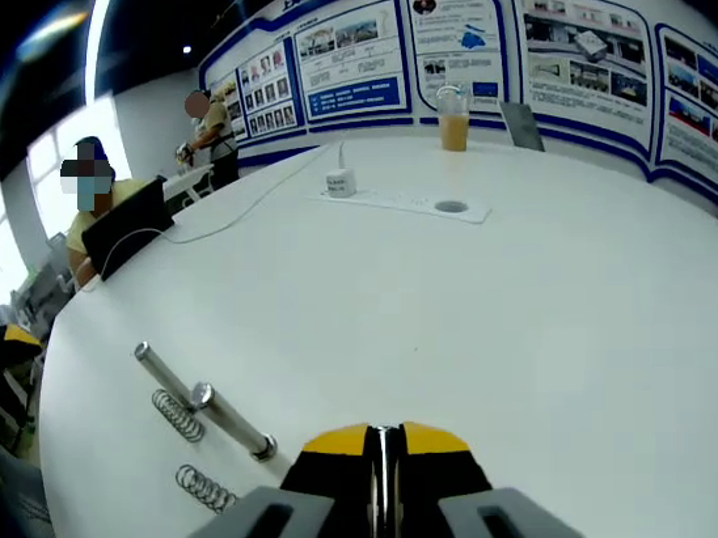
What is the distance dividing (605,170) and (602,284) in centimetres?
65.3

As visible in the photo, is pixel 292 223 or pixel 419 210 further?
pixel 292 223

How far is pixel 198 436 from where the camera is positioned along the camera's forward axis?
0.411 ft

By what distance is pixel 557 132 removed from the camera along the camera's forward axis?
1.321 m

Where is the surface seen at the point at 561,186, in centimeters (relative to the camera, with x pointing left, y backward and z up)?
(-34.9, -37.5, 15.7)

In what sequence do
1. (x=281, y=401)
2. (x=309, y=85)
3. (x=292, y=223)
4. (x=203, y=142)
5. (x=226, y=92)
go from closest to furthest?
(x=281, y=401), (x=292, y=223), (x=203, y=142), (x=309, y=85), (x=226, y=92)

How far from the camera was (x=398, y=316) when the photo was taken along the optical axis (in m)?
0.187

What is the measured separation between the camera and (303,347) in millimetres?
178

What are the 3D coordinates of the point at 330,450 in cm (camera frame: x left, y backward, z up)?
(1.1, -8.0, -6.3)

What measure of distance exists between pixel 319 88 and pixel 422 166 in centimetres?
242.2

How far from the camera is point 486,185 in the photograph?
39.1cm

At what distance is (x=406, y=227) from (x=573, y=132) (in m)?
1.853

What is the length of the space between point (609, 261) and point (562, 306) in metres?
0.114

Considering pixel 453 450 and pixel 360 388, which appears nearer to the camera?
pixel 453 450

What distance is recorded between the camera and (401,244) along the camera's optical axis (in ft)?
0.878

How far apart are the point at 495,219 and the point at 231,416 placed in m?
0.312

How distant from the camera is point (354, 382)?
148 mm

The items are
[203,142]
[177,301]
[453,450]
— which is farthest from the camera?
[203,142]

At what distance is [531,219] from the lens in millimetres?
280

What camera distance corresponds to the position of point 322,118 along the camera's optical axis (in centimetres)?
246.5

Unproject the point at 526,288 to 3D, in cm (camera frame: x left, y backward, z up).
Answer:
(-12.9, -18.5, -1.3)

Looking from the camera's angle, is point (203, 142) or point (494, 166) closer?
point (494, 166)

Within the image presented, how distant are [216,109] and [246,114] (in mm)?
1470
